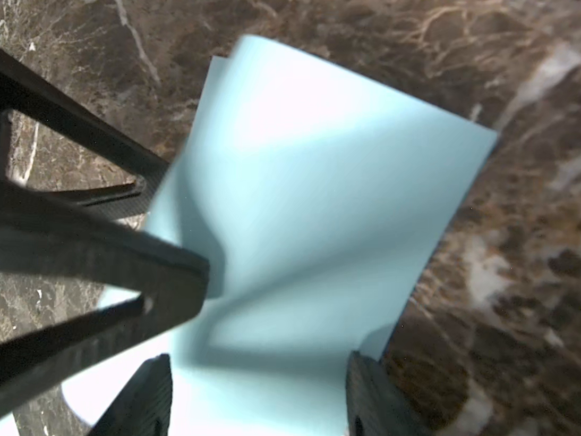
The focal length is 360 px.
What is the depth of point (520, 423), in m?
0.080
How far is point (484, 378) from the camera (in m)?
0.084
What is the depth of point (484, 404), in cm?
8.4
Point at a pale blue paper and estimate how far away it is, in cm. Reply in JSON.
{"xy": [321, 177], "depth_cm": 10.1}
